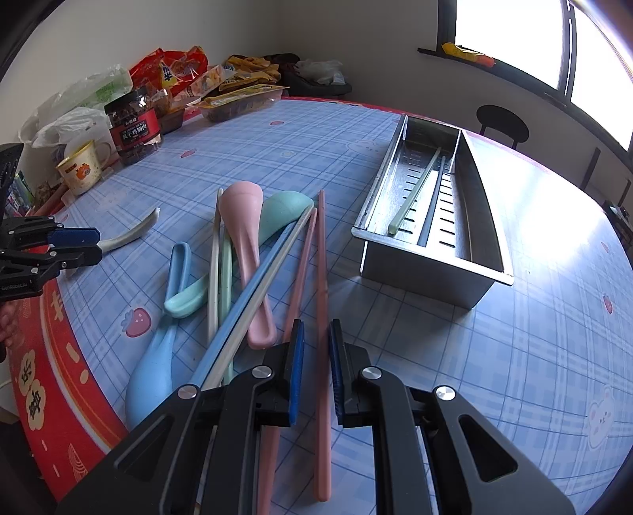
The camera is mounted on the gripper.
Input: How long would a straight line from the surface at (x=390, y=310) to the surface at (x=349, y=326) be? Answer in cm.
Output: About 2.7cm
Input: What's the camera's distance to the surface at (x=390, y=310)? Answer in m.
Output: About 0.140m
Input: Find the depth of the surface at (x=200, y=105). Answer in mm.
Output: About 399mm
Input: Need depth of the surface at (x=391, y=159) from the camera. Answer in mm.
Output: About 184mm
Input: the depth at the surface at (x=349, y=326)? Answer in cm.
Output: About 13.5cm
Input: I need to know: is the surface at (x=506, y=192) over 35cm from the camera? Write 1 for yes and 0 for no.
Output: 0
